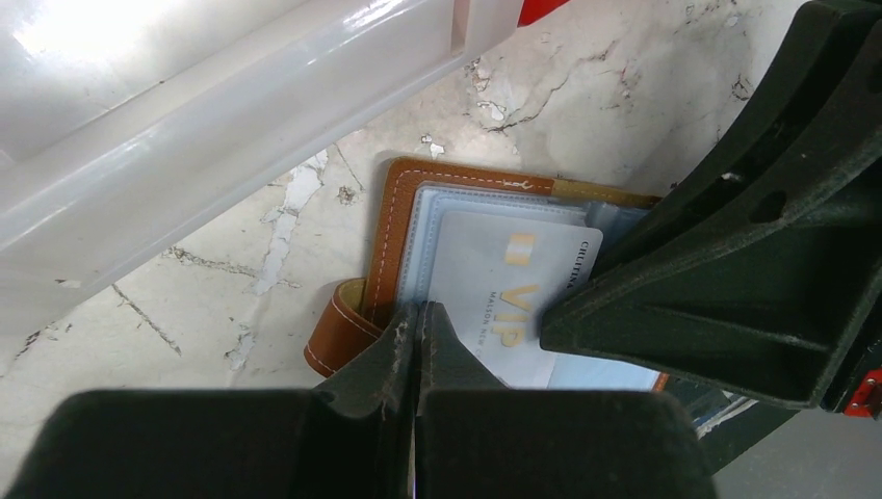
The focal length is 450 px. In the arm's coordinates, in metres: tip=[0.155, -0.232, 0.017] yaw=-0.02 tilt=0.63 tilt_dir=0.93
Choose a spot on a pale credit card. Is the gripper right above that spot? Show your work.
Pale credit card: pixel (510, 260)
Spot straight below the gripper: (414, 301)
Offset right in the picture ~ 0.029 m
Offset up in the picture ~ 0.016 m
Picture right, in the arm's axes = (cos(yaw), sin(yaw)) = (cos(-0.02), sin(-0.02)) = (1.000, -0.020)
Picture up, in the arm's axes = (-sin(yaw), cos(yaw)) = (0.020, 1.000)
Move = offset right * picture right + offset up * picture up = 0.029 * (1.000, -0.020) + 0.016 * (0.020, 1.000) = (0.029, 0.015) m
Target = tip + move = (0.155, -0.232) + (0.029, 0.015) = (0.184, -0.217) m
Length of the move = sqrt(0.029**2 + 0.015**2) = 0.033 m
Lined up (within 0.02 m)? 0.033 >= 0.02, so no
